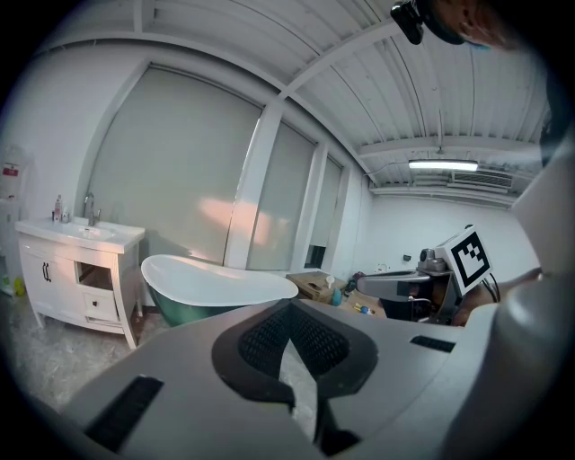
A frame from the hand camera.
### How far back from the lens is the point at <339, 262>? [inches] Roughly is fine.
Roughly 103 inches

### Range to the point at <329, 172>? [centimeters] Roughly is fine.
Roughly 238 centimeters

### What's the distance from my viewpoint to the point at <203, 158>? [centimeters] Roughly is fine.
Roughly 115 centimeters

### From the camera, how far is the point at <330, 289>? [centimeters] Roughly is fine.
Roughly 134 centimeters

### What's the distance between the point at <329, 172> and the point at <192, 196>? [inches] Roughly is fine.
Roughly 89 inches

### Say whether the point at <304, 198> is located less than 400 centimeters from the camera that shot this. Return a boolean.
True

